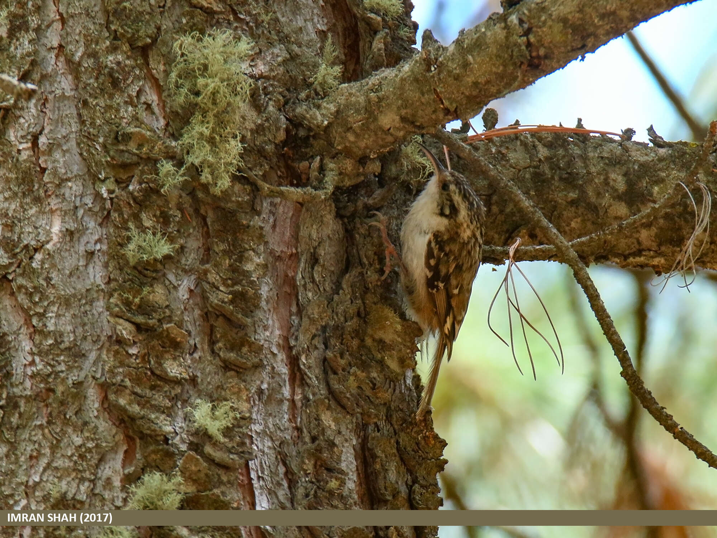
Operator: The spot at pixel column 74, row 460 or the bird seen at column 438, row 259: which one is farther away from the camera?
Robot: bird seen at column 438, row 259
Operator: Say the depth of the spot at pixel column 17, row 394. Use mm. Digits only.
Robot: 362
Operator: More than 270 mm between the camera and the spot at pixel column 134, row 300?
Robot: yep
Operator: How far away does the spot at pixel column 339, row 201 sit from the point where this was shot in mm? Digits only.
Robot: 416
